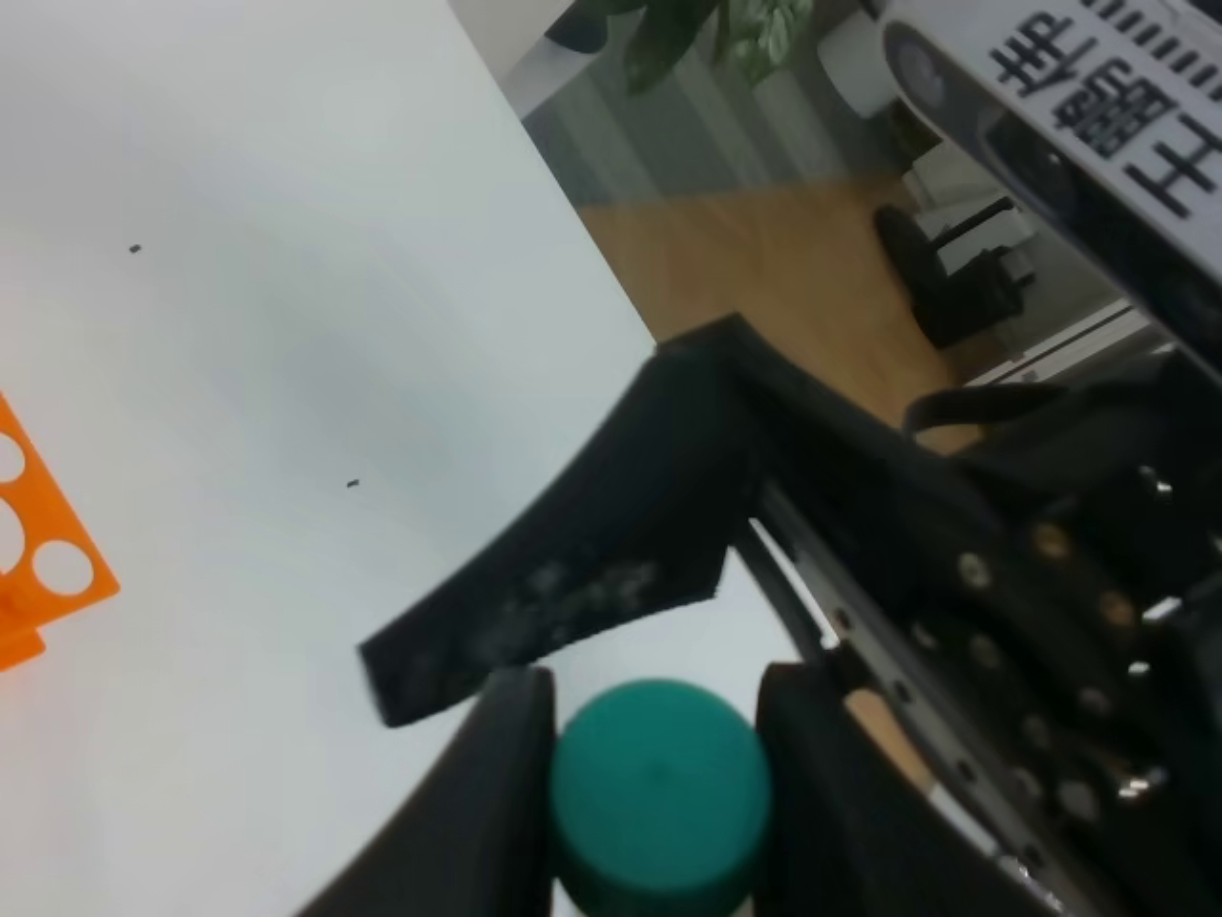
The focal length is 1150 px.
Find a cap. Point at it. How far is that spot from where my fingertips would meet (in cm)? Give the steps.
Where the fingertips would meet: at (653, 747), depth ≈ 12.4 cm
Cap: at (663, 791), depth ≈ 10.4 cm
Forward = object depth - fingertip depth = 10.4 - 12.4 = -2.0 cm
Right of the fingertips ≈ 0.0 cm
Down from the fingertips ≈ -0.1 cm
Straight-line distance = sqrt(forward^2 + right^2 + down^2) = sqrt((-2.0)^2 + 0.0^2 + (-0.1)^2) = 2.0 cm
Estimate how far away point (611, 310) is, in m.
0.732
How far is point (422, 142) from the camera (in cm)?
65.3
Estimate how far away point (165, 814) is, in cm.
36.1
